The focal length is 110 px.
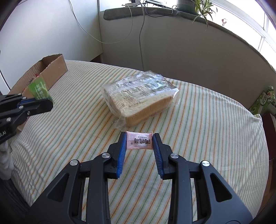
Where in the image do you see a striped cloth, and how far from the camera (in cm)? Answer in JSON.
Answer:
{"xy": [207, 138], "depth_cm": 14.9}

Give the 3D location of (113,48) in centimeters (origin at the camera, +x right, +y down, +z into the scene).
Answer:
(-16.5, -39.4, 59.5)

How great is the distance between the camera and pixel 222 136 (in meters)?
0.146

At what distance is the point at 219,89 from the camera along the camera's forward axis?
505 mm

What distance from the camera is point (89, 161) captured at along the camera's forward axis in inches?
2.92

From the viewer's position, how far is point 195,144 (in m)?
0.144

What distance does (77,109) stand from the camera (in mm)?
186

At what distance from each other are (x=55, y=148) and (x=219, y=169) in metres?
0.271

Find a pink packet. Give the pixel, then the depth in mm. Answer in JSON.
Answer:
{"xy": [138, 142], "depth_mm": 120}

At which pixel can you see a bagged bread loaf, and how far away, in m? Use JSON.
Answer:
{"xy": [140, 101], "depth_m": 0.146}

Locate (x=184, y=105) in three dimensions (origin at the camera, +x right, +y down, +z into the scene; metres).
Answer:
(0.089, -0.007, 0.191)

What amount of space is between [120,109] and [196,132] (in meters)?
0.128

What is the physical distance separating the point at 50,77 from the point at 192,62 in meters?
0.615

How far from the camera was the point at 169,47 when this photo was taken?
18.42 inches

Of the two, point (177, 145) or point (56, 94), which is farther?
point (56, 94)

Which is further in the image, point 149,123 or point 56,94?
point 56,94

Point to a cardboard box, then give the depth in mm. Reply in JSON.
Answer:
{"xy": [52, 72], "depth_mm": 214}

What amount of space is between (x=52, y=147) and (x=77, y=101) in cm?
10.7

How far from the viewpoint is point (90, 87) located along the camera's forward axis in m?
0.222

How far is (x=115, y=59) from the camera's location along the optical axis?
0.658 metres
